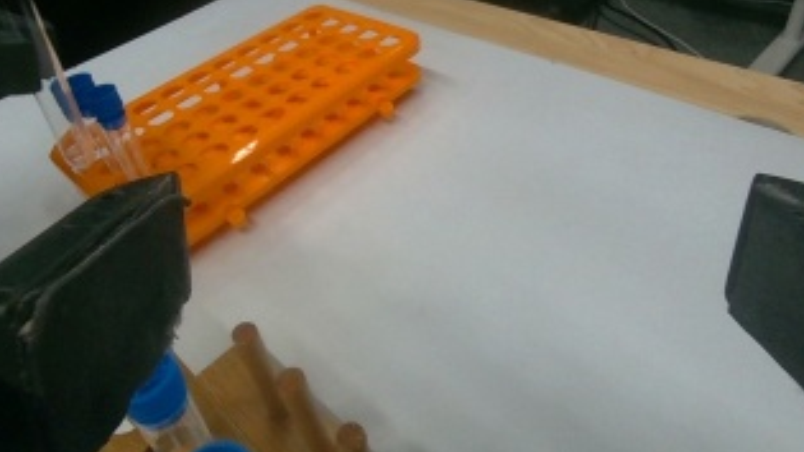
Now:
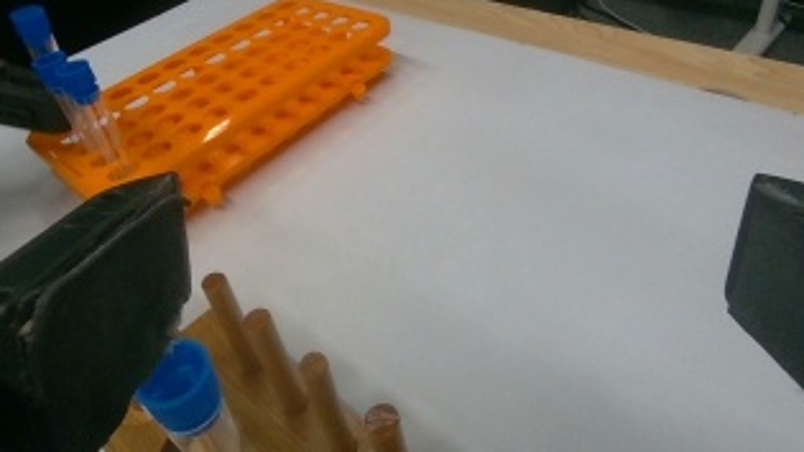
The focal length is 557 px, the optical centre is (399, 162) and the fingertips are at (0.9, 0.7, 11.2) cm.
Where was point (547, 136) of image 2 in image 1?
[581, 165]
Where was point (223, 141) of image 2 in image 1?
[250, 162]
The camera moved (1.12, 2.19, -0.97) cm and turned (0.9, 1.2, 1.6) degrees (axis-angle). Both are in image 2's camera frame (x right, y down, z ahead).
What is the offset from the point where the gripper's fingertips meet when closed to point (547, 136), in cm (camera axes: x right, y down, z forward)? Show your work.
Match in image 1: (581, 165)
Lens distortion: small
Corrected for the turn = (581, 165) rotated by (-0.9, -1.2, -1.6) degrees = (568, 169)
Disparity in y = 169 - 136 = 33 px
Pixels from centre = 169 - 162 = 7 px
Depth = (focal length × move down - pixels from centre × move ahead) / disparity = (557 × 2.19 - 7 × (-0.97)) / 33 = (1219.83 - (-6.79)) / 33 = 1226.62 / 33 = 37.2 cm
Right of the camera = (x - centre x) × depth / focal length = (547 - 399) × 37.2 / 557 = 9.9 cm
Down from the camera = (y - centre y) × depth / focal length = (136 - 162) × 37.2 / 557 = -1.7 cm
Offset = (right, down, depth) - fingertips = (9.9, -1.7, 37.2) - (0.9, 0.7, 11.2) = (9.0, -2.4, 26.0) cm
Between the fingers? no
